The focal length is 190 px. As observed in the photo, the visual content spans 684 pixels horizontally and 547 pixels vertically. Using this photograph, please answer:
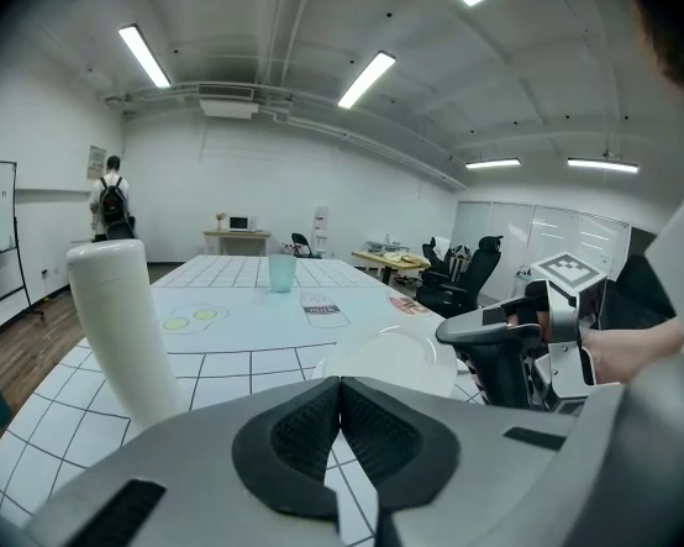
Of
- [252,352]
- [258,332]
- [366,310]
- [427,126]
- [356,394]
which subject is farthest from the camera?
[427,126]

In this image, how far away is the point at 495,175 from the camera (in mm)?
3789

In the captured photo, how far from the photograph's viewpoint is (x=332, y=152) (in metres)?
3.555

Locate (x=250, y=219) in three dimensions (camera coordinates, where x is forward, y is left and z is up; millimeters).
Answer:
(2700, 1429, 863)

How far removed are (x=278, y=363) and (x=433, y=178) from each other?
18.818 ft

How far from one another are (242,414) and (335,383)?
5.2 centimetres

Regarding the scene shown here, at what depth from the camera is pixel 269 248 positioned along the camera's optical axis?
3.528 meters

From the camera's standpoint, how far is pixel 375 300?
54.8cm

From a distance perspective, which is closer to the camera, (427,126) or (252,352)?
(252,352)

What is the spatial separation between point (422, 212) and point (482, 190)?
1823 millimetres

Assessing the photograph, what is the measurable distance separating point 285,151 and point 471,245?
497.3 centimetres

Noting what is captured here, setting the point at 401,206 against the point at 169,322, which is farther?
the point at 401,206

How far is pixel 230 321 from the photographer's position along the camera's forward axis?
32.1cm

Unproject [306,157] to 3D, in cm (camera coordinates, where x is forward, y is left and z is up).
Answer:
(340.5, 69.2, 233.4)

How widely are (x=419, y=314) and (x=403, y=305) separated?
61 mm

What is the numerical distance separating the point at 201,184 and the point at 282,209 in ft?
5.272

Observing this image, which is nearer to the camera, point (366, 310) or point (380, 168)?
point (366, 310)

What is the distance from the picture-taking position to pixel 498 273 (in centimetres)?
372.8

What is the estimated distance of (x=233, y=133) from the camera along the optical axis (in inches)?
110.48

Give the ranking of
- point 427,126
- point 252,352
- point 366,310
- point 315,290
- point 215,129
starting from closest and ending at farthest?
point 252,352 → point 366,310 → point 315,290 → point 215,129 → point 427,126

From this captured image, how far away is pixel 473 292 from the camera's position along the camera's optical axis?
1514 mm

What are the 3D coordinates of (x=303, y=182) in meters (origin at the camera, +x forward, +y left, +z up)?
(3.487, 0.762, 1.822)

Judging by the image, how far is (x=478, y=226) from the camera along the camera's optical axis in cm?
429.3
